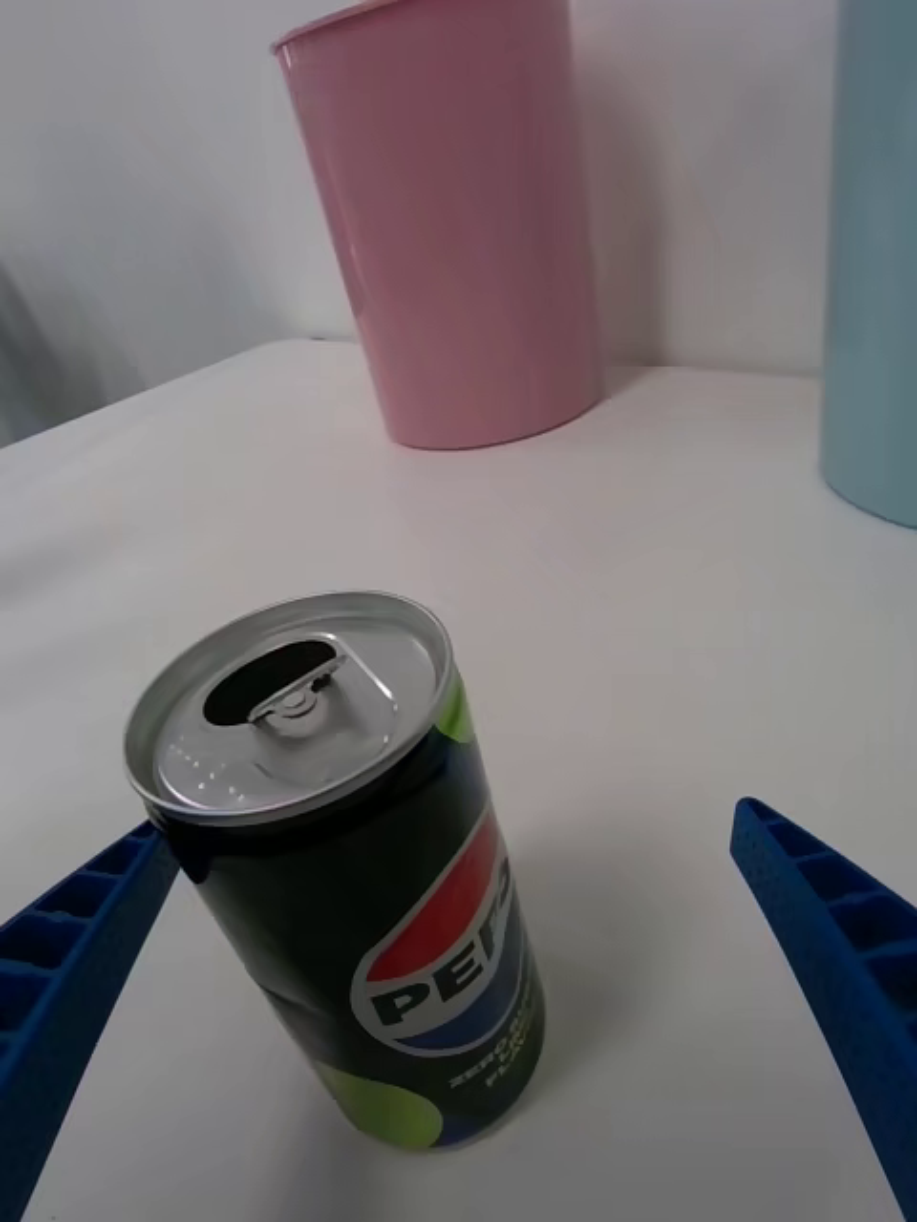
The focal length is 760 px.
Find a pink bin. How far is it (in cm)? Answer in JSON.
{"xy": [449, 176], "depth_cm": 37.5}
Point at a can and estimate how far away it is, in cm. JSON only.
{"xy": [335, 799], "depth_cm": 9.7}
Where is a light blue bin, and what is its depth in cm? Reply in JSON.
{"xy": [870, 363], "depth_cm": 28.1}
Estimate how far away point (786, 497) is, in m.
0.334
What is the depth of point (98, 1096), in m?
0.173
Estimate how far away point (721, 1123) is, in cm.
14.3
